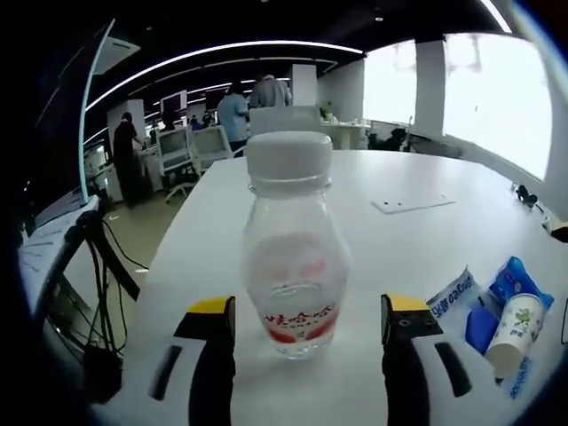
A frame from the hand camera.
Input: Please tell me the depth of the surface at (349, 219) as seen from the camera. A rough figure will do.
Output: The surface at (349, 219) sits about 34 centimetres away.
Input: The blue-and-white wipes packet at (455, 293) is how far from the surface at (442, 173)? A rough figure will do.
Output: About 72 centimetres.
Input: Which one's further back, the white table at (426, 240) or the flat white card at (414, 203)?
Output: It would be the flat white card.
Input: Is the surface at (295, 307) nearer to the point the photo was taken from than the blue-and-white wipes packet at (455, 293)?
Output: yes
Input: Is it more than 30 centimetres from the camera to the surface at (442, 173)?
Output: yes
